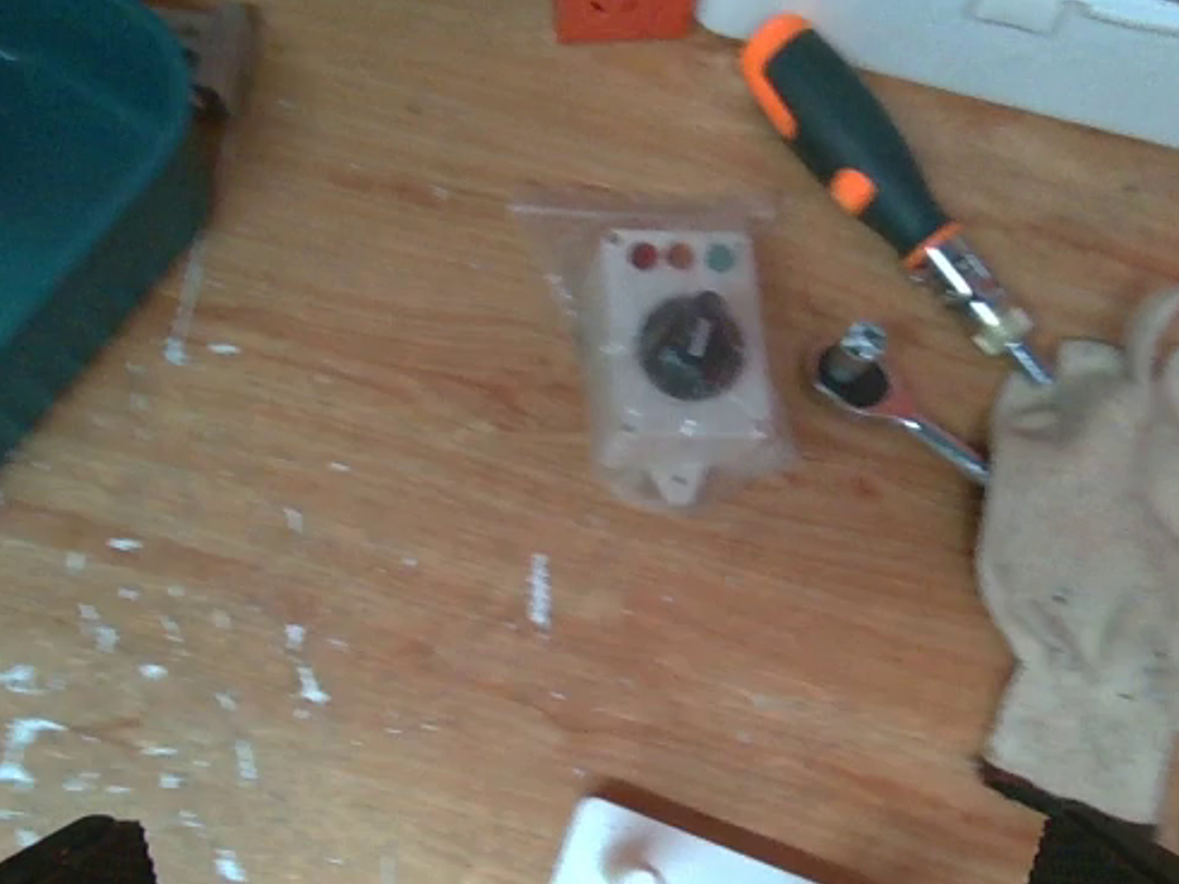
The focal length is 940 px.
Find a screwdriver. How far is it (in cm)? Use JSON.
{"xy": [812, 94], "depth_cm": 37.7}
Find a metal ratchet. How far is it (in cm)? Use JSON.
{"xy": [848, 371], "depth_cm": 35.7}
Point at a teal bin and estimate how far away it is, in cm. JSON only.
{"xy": [18, 183], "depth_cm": 37.6}
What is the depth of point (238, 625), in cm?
33.9
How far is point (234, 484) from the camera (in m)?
0.353
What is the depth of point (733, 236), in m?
0.352
